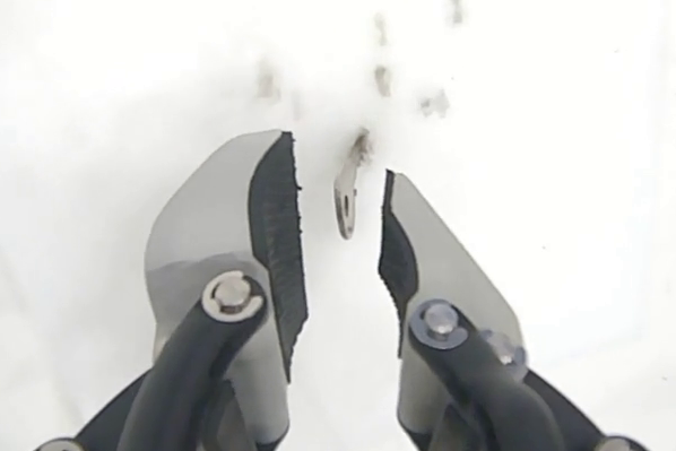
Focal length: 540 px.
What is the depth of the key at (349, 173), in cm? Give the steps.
Physical span ≈ 2.8 cm
Edge pixels: (339, 233), (356, 138)
Span in pixels = √((356 - 339)² + (233 - 138)²) = 97 px
Depth = focal length · physical span / span in pixels = 540 · 2.8 / 97 = 15.6 cm
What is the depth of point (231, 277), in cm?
9.2
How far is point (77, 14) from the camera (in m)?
0.116
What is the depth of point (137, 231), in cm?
13.7
